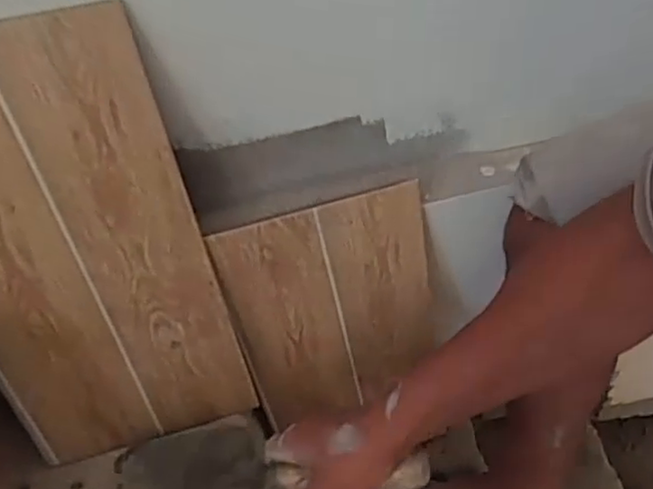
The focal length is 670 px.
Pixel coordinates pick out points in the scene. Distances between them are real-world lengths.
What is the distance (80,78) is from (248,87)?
0.405 feet

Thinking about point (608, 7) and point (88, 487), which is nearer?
point (608, 7)

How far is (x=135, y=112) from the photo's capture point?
0.532 meters

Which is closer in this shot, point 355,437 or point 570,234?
point 570,234

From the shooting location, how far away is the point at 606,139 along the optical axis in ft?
1.746

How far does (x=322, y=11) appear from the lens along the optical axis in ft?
1.651

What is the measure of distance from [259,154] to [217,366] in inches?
8.16

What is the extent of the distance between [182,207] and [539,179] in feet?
0.987

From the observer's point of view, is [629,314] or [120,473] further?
[120,473]

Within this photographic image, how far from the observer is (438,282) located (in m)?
0.709

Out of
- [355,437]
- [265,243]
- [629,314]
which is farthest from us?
[265,243]

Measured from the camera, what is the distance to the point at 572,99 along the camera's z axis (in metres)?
0.642

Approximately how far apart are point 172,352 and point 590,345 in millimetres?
383

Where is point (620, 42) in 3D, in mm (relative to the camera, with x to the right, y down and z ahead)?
(260, -176, 577)

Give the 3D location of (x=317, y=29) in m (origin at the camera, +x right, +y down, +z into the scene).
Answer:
(-0.004, -0.159, 0.520)

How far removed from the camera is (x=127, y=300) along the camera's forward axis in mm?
608

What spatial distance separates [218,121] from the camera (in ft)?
1.943

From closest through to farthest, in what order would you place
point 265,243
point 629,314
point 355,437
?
1. point 629,314
2. point 355,437
3. point 265,243

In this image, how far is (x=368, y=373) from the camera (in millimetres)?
765

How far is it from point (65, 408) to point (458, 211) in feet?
1.369

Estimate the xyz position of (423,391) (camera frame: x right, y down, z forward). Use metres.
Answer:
(0.073, 0.110, 0.486)

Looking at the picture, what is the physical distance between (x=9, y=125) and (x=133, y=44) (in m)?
0.107

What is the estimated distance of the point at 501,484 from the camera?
740mm
